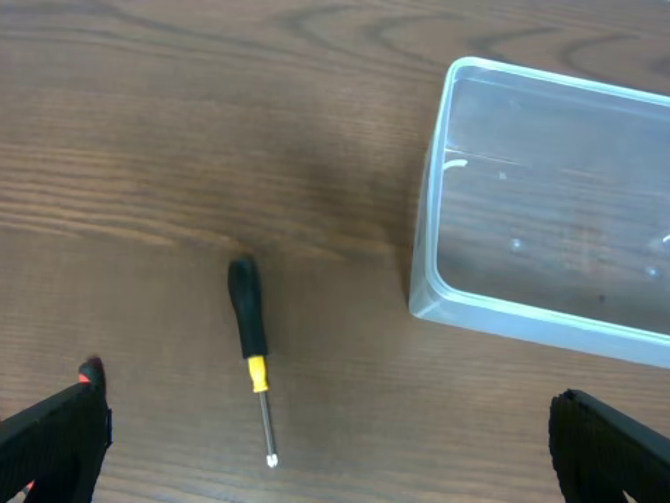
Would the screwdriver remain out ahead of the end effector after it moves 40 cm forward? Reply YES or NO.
NO
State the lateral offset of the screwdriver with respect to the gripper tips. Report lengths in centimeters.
left: 7
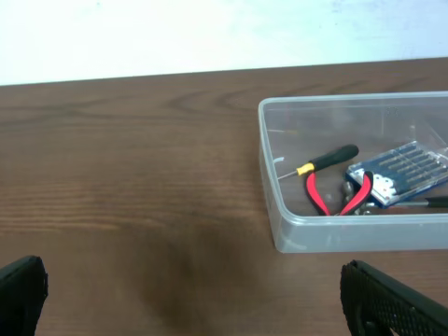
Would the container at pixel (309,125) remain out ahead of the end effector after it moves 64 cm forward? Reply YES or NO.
NO
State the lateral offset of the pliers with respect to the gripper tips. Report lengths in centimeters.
right: 20
